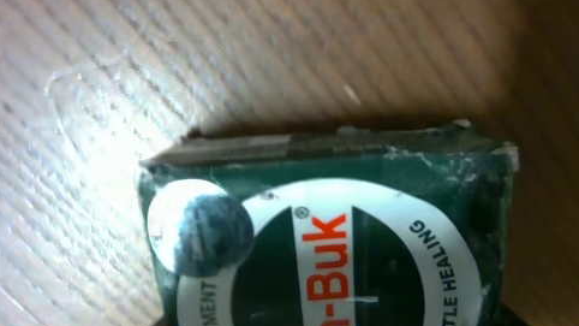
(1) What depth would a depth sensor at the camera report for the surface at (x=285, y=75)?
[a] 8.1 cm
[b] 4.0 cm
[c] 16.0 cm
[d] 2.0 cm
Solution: [a]
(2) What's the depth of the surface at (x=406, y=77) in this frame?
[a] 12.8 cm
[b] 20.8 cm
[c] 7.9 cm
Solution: [c]
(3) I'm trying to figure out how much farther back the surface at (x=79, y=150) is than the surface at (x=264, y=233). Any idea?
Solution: 2.5 cm
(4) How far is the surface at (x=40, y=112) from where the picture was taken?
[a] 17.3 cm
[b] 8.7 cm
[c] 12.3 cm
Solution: [b]
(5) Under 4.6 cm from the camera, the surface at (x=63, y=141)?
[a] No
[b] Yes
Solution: [a]
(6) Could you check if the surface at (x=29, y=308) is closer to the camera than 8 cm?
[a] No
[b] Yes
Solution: [a]
